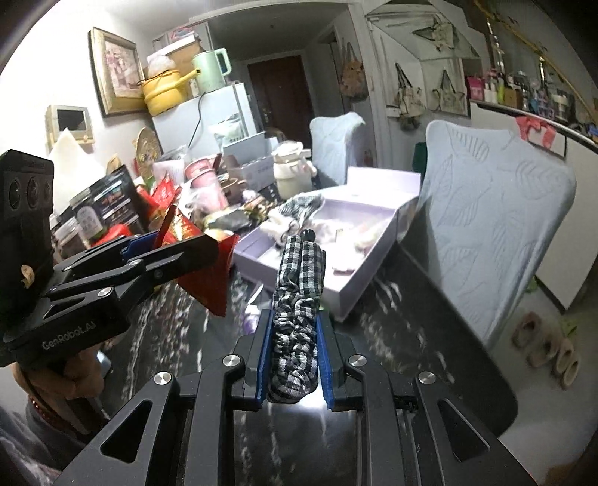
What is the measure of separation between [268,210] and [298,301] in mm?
469

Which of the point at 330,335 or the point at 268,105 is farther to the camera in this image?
the point at 268,105

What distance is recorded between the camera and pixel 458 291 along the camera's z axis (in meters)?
0.439

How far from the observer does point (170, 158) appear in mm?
662

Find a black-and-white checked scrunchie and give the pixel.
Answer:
(297, 298)

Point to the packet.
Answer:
[209, 279]

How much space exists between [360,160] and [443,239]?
0.329 m

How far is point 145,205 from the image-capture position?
0.491m

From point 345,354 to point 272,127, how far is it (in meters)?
4.037

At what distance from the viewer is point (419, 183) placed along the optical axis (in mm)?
516

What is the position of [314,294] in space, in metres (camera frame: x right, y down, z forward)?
(0.010, 0.020, 0.118)

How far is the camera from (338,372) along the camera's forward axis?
7.2 cm

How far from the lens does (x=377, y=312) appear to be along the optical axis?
292 millimetres

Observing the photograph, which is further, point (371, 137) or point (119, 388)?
point (371, 137)

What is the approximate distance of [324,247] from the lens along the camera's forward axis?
427mm

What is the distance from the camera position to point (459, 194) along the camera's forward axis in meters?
0.443

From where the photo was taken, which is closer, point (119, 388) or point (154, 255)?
point (154, 255)

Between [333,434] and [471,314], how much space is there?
0.427 m

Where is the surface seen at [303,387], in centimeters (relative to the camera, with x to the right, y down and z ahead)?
(0.4, 5.8, 8.9)
